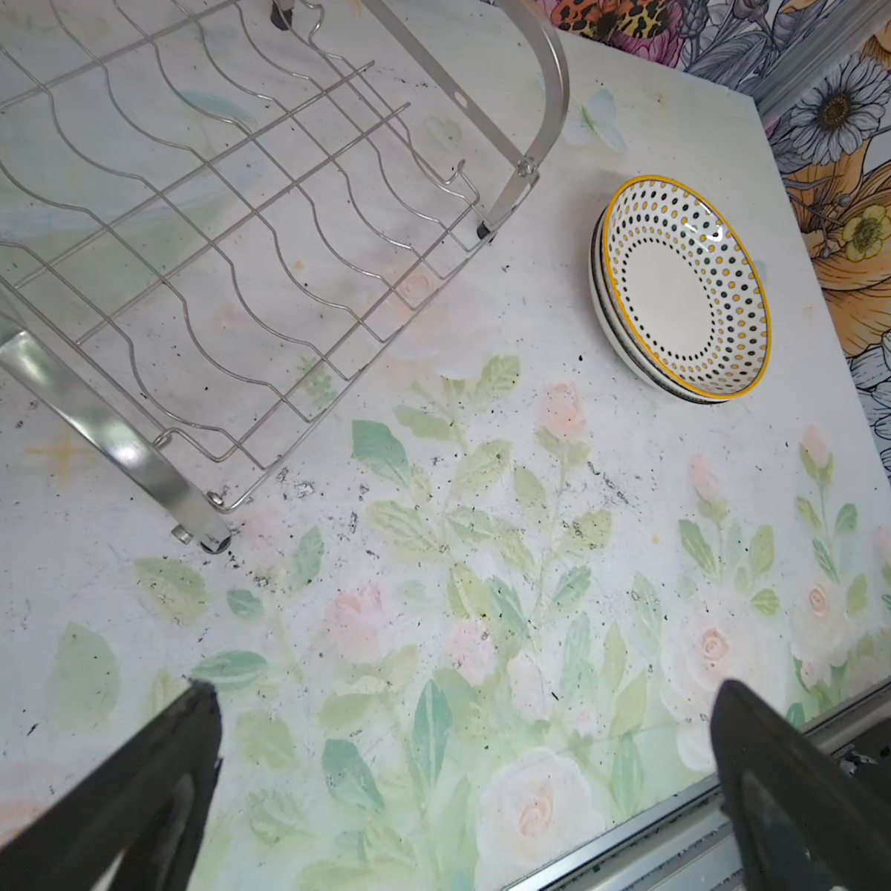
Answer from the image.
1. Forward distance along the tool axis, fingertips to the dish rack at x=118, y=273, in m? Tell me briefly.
About 0.247 meters, forward only.
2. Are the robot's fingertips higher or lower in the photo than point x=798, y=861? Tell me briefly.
In the photo, the robot's fingertips appear higher than point x=798, y=861.
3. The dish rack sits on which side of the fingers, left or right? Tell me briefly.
Hmm, left.
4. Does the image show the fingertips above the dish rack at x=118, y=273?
No.
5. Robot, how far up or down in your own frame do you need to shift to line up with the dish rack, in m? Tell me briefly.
Roughly 0.032 meters up.
